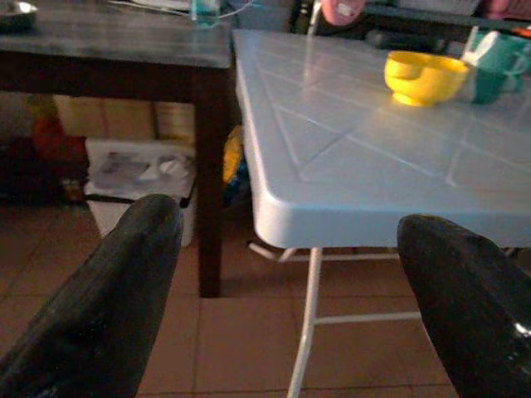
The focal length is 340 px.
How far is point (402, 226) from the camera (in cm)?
10.1
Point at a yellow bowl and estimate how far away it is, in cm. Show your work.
Location: (421, 79)
Endpoints: (385, 75), (461, 85)
Span in pixels = √((461 - 385)² + (85 - 75)²) = 77 px
True span ≈ 9.6 cm
Distance from the camera = focal length · true span / span in pixels = 340 · 9.6 / 77 = 42.4 cm
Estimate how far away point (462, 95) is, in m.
0.507
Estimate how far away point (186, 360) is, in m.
0.839
